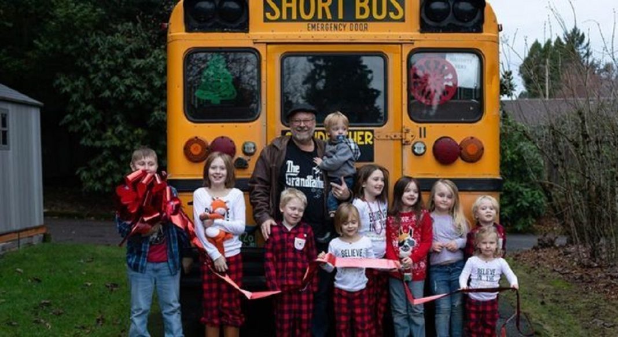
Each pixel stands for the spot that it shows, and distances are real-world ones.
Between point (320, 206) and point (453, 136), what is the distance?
3.91ft

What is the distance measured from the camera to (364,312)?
17.0ft

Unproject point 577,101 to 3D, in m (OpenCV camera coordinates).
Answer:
(3.36, -0.84, 9.02)

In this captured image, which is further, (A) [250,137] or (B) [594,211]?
(B) [594,211]

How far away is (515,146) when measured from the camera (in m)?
16.9

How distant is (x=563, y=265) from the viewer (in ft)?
32.9

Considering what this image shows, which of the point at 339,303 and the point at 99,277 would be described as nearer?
the point at 339,303

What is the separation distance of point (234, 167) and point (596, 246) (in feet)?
19.1

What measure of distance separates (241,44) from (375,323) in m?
2.35

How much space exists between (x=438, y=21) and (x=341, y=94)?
930 mm

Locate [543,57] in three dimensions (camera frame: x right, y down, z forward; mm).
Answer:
(3478, -1642, 10695)

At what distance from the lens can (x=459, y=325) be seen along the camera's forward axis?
17.9 feet

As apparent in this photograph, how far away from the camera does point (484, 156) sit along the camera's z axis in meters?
5.54

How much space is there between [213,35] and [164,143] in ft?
38.9

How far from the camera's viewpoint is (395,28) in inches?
220

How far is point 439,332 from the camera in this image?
17.7 feet

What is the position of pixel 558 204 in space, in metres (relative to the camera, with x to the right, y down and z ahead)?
(3.47, 0.50, 10.04)

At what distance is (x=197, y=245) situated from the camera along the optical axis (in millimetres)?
5066

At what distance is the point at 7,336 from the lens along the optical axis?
6051mm

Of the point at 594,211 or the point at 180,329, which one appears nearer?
the point at 180,329

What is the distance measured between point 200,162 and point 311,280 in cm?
123
